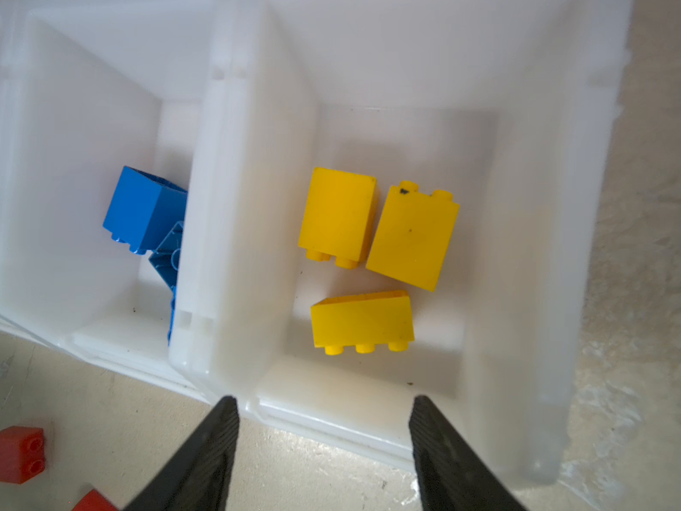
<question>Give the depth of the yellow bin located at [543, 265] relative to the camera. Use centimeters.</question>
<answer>8.7</answer>
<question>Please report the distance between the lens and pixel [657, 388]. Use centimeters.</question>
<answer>14.6</answer>
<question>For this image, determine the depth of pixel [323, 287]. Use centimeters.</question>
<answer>17.6</answer>
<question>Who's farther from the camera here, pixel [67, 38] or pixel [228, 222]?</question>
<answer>pixel [67, 38]</answer>
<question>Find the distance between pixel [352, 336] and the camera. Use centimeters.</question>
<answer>14.1</answer>
